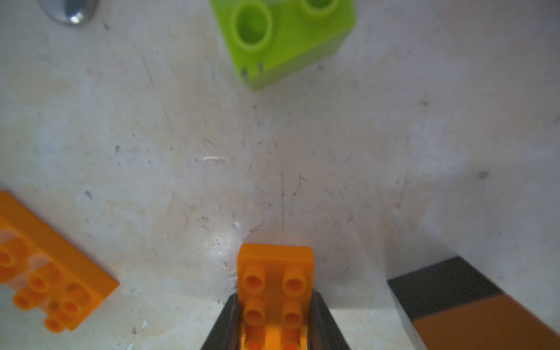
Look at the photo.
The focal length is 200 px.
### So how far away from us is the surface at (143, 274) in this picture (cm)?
9.6 centimetres

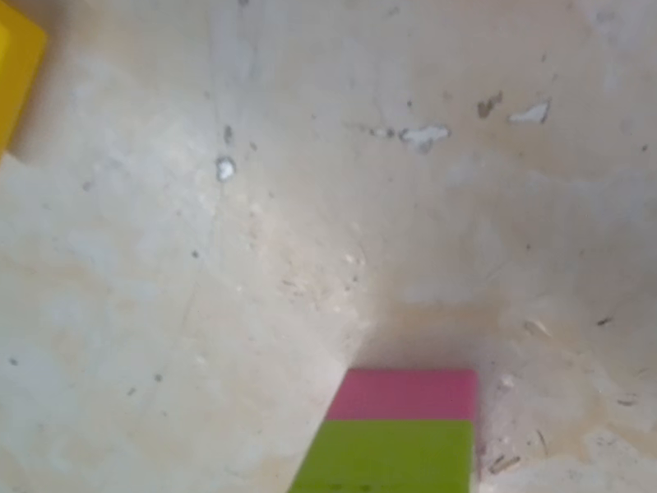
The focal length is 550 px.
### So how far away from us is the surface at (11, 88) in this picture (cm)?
12.8 centimetres

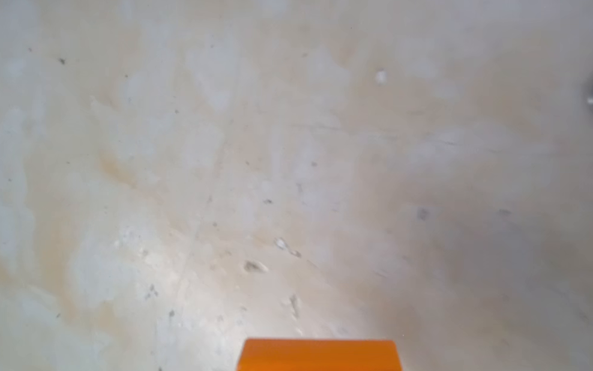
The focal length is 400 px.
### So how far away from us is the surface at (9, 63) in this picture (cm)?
17.3 centimetres

